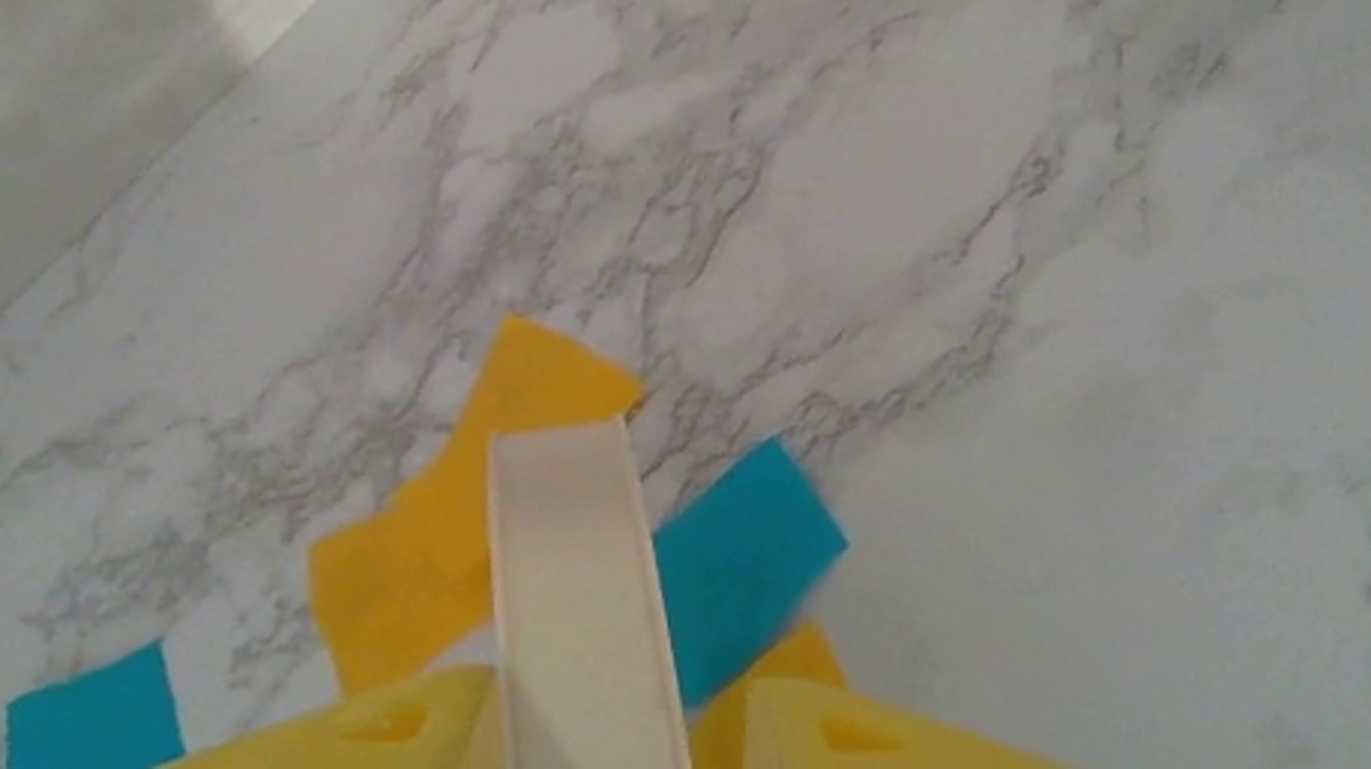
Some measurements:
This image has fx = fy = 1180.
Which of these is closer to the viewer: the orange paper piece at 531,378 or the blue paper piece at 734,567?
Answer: The blue paper piece.
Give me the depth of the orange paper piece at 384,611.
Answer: 30.9 centimetres.
